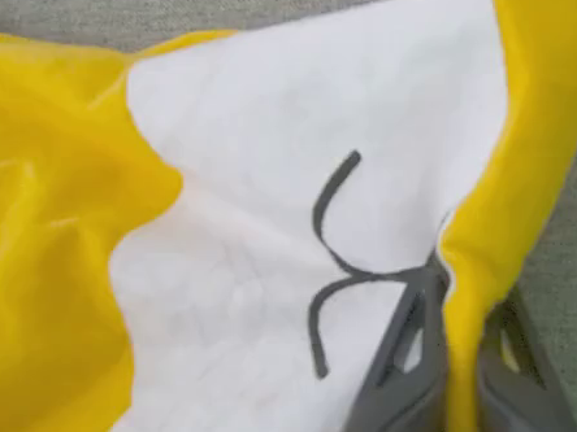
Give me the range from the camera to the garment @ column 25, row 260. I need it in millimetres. 127 mm
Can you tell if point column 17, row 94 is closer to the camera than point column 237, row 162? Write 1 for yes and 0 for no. 0
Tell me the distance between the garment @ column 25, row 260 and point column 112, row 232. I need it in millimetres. 14 mm
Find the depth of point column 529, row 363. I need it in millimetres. 79 mm
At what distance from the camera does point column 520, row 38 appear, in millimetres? 81 mm
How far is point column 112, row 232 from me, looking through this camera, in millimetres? 130 mm
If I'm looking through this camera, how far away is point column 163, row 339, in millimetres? 124 mm
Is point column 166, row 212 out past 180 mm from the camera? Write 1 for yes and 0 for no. 0
